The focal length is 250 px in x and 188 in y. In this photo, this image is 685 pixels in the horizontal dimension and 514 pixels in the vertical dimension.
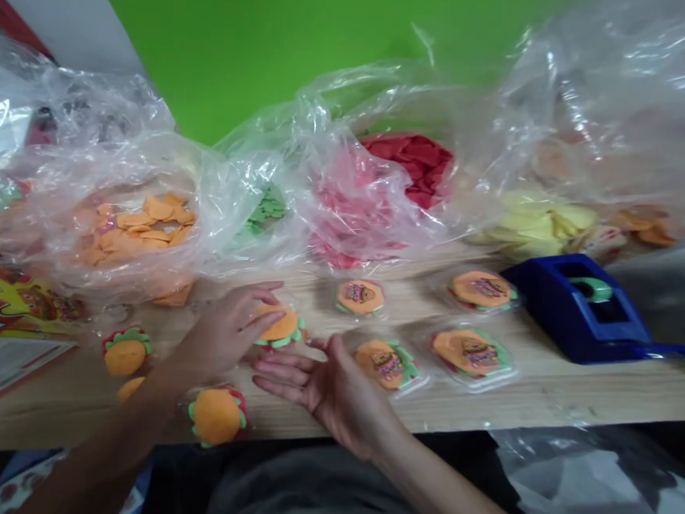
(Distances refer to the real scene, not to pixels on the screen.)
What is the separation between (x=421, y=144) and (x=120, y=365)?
0.678 m

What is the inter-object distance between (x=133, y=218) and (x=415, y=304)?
0.573 metres

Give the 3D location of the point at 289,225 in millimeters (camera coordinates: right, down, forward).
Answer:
(-76, -61, 359)

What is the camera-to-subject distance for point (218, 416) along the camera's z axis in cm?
25.5

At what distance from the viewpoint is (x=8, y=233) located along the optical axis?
264 mm

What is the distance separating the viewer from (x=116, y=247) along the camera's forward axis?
14.82 inches

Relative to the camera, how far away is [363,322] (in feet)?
1.269

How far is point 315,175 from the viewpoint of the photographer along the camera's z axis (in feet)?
1.138

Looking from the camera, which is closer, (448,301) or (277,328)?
(277,328)

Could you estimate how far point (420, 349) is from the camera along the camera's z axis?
36.0 centimetres

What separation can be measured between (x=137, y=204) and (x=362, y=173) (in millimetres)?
513

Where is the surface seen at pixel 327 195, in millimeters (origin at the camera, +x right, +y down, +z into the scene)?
(-22, -117, 369)

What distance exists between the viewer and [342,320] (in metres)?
0.383

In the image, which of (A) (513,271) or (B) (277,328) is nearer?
(B) (277,328)

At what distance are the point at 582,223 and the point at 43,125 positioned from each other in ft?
3.743

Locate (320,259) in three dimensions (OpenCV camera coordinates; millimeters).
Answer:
(-37, 5, 405)

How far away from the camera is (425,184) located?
19.02 inches

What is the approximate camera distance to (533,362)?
1.308ft

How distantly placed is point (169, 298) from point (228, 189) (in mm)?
246

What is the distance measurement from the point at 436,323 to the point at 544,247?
21.1 cm
